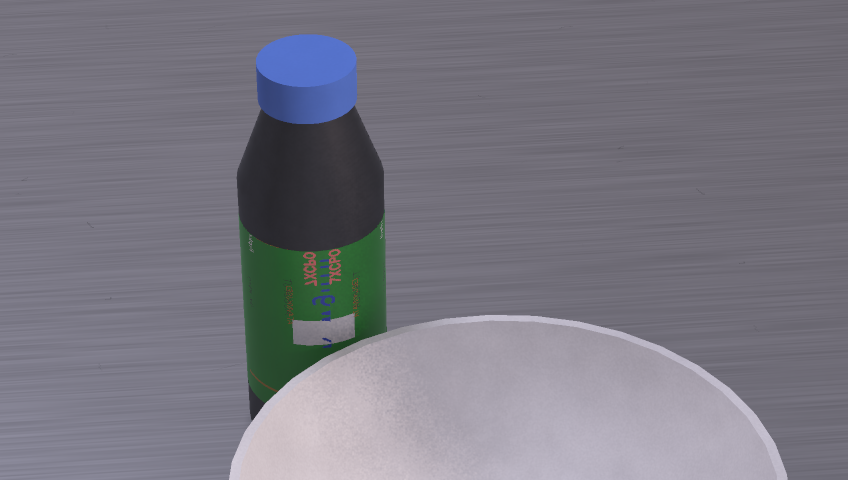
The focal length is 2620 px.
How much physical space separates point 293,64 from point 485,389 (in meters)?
0.123

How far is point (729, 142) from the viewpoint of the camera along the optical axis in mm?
987

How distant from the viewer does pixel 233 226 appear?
94.4 centimetres

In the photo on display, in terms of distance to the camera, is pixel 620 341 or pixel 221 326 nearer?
pixel 620 341

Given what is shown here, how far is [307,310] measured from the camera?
31.79 inches

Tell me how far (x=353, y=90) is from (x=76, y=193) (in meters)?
0.210

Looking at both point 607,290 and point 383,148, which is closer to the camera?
point 607,290

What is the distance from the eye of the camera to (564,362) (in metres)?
0.822

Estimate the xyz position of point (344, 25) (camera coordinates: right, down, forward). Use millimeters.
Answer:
(-32, -86, 1058)

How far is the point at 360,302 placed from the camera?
0.813 m

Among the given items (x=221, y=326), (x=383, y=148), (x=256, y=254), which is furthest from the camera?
(x=383, y=148)

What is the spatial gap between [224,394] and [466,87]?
0.677 ft

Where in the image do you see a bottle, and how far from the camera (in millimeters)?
(308,215), 787 millimeters

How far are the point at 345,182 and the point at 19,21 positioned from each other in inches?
12.44

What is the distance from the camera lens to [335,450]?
0.805 metres

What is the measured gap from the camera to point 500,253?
3.048 ft

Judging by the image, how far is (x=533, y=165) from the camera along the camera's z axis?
975mm

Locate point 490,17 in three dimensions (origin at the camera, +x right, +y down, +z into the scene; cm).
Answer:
(2.7, -9.0, 106.2)
